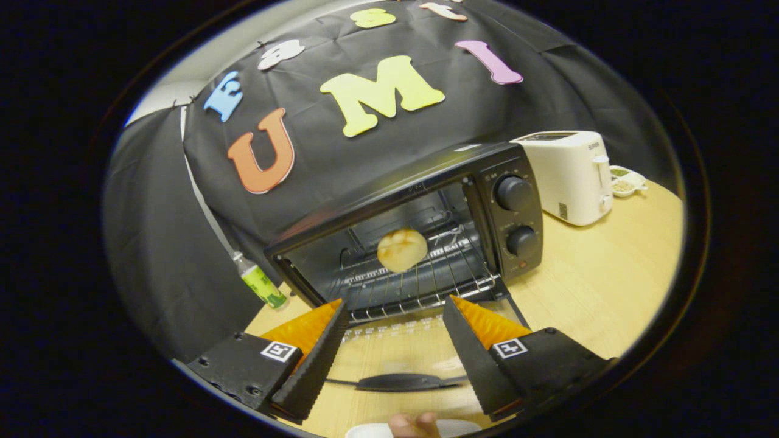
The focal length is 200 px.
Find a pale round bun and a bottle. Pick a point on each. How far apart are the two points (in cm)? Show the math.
Pale round bun: pixel (402, 249), depth ≈ 23.0 cm
Bottle: pixel (261, 283), depth ≈ 36.4 cm
Difference across the image ≈ 33.0 cm
Depth difference = 36.4 − 23.0 = 13.4 cm
Distance = √(difference across the image² + depth difference²) = √(33.0² + 13.4²) = 35.6 cm
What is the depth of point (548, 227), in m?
0.265
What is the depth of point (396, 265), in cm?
23.3
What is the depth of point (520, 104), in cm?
40.9
